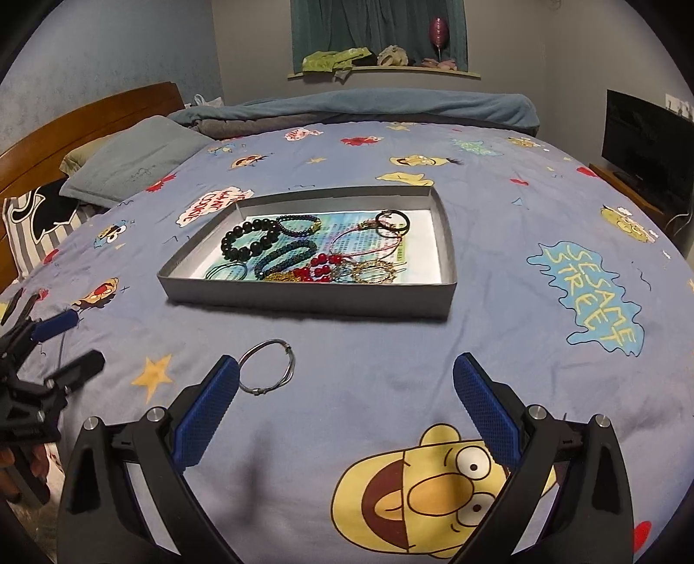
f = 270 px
Please tell me the depth of the surface at 300,364 as seen from the camera.
18.0 centimeters.
need distance the surface at 265,208 to the surface at 173,206
30.5 centimeters.
What is the true 3D distance from the surface at 295,156 to the surface at 372,321?
60.1 centimeters.
What's the depth of the surface at 372,321 in this frame?
20.2 centimeters.
Depth reading at the surface at 511,395?
7.4 centimeters.
Can you measure the surface at 511,395 to the surface at 300,364?
14.0 centimeters.
Find which of the surface at 295,156 and the surface at 265,208 lies farther from the camera.
The surface at 295,156.
Tell me which of the surface at 173,206 and the surface at 276,464 sits nearer to the lens.
The surface at 276,464.
